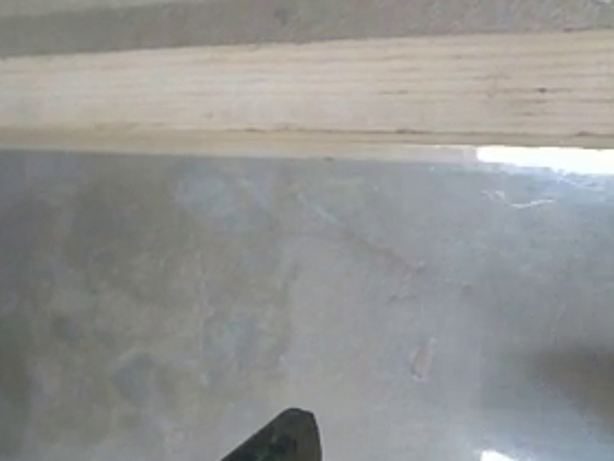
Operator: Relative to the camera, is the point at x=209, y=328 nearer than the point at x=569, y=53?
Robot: nope
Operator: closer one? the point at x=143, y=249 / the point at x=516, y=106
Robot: point at x=516, y=106
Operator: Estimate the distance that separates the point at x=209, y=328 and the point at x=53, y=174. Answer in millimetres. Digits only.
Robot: 61
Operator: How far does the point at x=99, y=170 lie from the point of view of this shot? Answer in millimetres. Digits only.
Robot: 237
